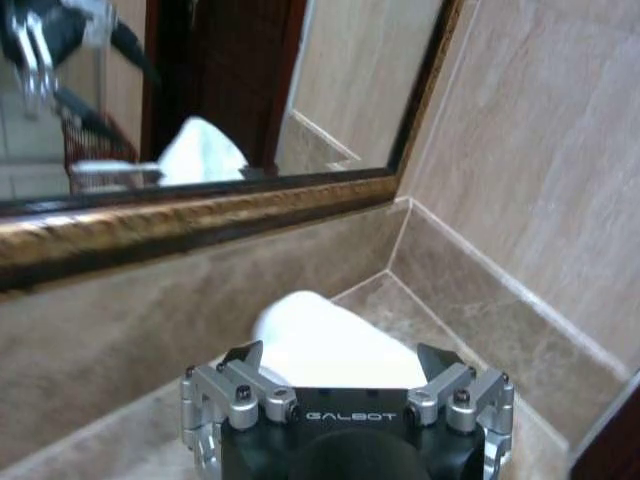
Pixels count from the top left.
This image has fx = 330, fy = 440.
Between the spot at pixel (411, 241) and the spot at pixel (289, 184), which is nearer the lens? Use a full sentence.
Out of the spot at pixel (289, 184) and the spot at pixel (411, 241), closest to the camera is the spot at pixel (289, 184).
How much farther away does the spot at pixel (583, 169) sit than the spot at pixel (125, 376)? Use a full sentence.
Taking the spot at pixel (125, 376) as the reference, the spot at pixel (583, 169) is farther away by 6 in.
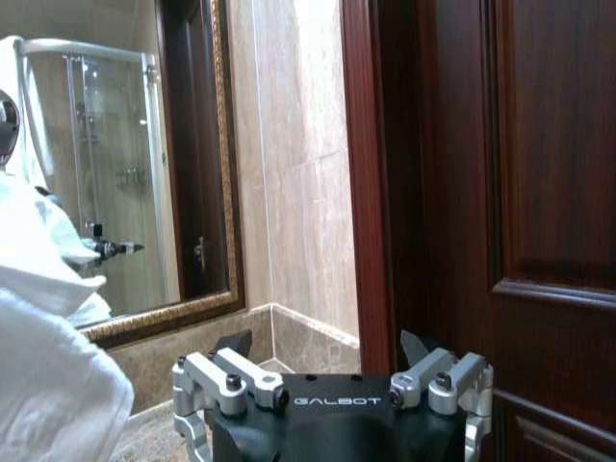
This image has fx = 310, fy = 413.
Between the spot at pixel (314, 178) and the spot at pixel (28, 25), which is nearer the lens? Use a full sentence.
Out of the spot at pixel (28, 25) and the spot at pixel (314, 178), closest to the camera is the spot at pixel (314, 178).
